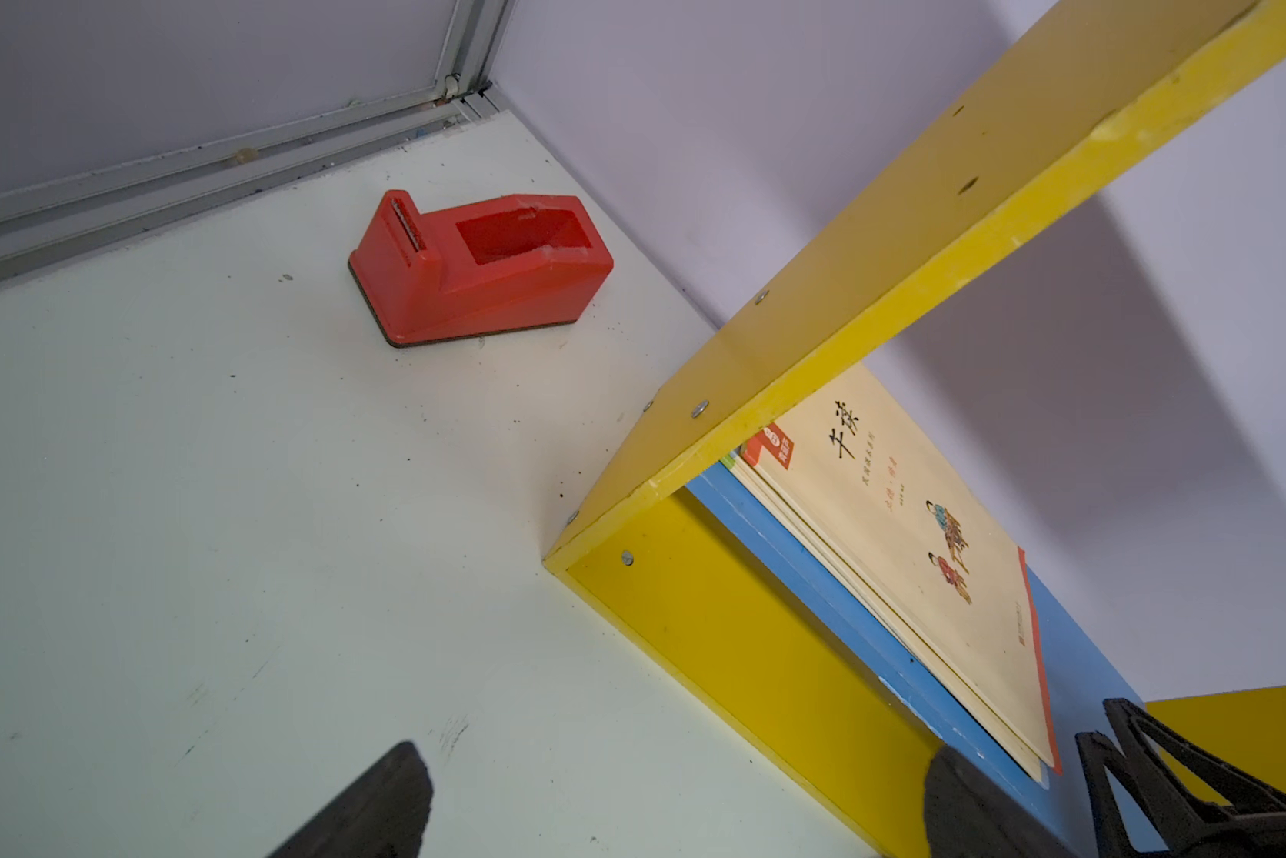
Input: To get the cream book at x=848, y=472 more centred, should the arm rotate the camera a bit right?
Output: yes
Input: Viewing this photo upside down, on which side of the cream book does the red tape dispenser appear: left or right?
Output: right
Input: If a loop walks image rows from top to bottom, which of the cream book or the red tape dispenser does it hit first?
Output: the red tape dispenser
